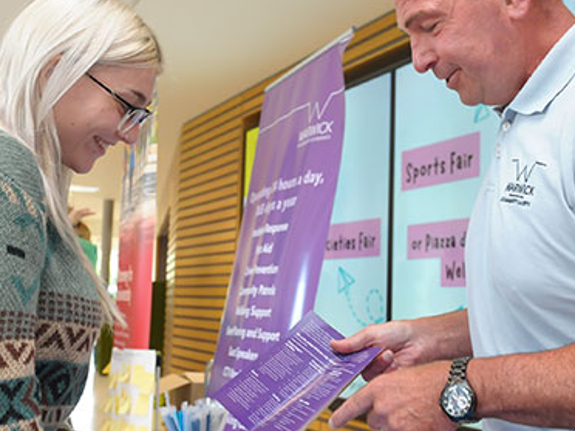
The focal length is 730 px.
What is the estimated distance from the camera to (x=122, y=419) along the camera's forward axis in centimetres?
290

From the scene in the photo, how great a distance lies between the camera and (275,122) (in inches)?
120

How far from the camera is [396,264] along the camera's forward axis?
198 inches

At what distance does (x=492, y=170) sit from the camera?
4.35ft

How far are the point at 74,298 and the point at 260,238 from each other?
1.85m

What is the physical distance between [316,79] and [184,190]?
20.1 ft

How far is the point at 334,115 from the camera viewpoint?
2.53m

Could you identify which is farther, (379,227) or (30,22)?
(379,227)

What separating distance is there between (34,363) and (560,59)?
0.96 meters

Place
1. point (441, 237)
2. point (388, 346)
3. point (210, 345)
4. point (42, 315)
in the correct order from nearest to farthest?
1. point (42, 315)
2. point (388, 346)
3. point (441, 237)
4. point (210, 345)

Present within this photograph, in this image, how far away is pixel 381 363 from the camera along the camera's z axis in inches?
58.2

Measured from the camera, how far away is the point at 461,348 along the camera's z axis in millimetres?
1537

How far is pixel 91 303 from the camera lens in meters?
1.13

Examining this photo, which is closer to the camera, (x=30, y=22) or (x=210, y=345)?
(x=30, y=22)

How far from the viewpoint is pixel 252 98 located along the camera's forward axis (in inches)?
284

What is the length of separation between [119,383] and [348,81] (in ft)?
11.3

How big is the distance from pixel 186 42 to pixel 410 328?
5026mm

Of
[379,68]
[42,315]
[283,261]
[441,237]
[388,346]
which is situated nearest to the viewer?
[42,315]

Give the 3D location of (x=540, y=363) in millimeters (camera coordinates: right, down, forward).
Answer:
(355, 208, 1016)

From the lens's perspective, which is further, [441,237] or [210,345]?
[210,345]

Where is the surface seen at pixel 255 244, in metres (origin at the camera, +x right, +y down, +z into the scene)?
(-0.13, 0.12, 2.98)

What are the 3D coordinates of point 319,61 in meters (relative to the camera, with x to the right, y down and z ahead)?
(0.12, -0.57, 2.69)

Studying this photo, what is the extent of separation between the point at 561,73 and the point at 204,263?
22.7ft
